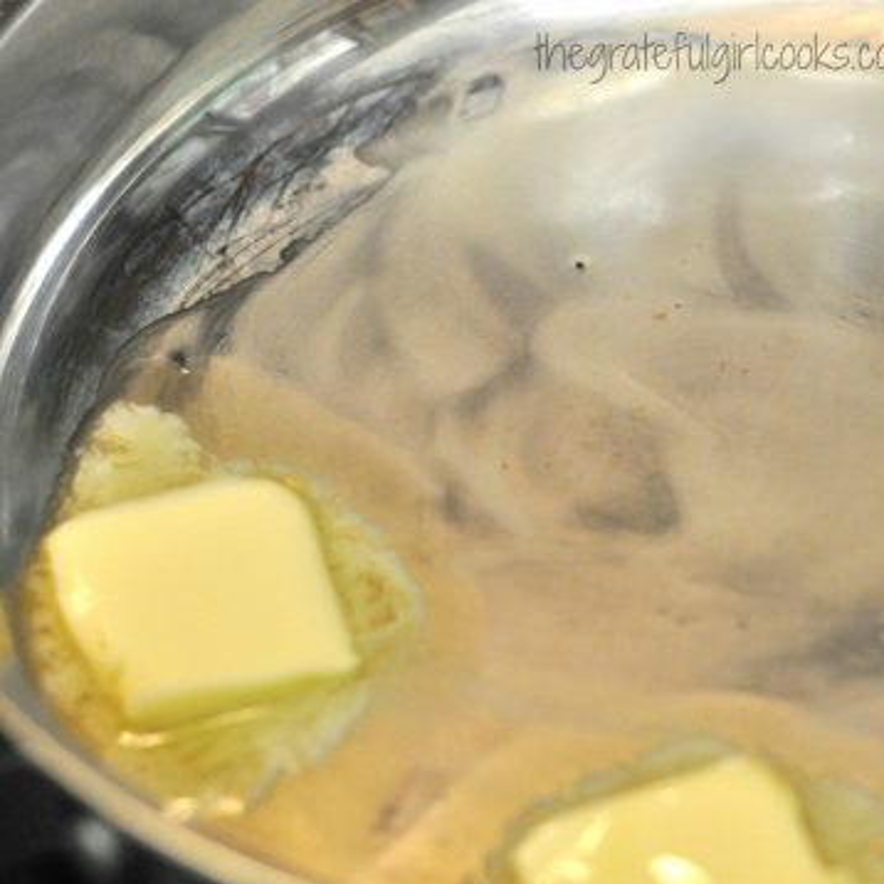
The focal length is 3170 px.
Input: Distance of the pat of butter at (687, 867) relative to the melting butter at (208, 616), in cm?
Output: 7.4 centimetres
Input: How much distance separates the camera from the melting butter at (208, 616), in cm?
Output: 39.6 centimetres
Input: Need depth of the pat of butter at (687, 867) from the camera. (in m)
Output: 0.363 metres
